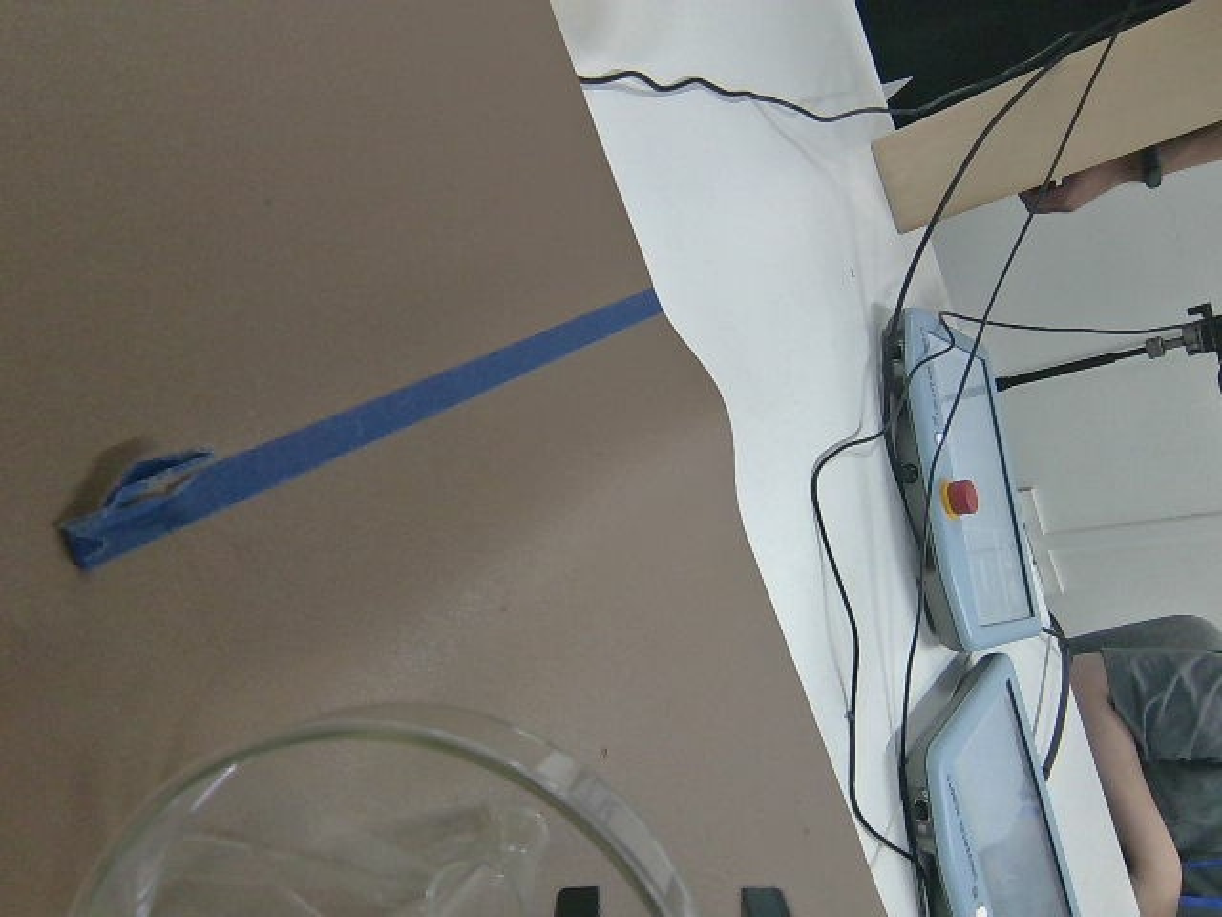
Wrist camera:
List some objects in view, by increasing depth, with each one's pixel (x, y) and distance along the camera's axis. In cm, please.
1. blue tape strip: [157, 497], 18.4 cm
2. wooden board: [226, 228], 20.9 cm
3. clear glass bowl: [396, 810], 21.3 cm
4. wooden board: [1161, 79], 71.6 cm

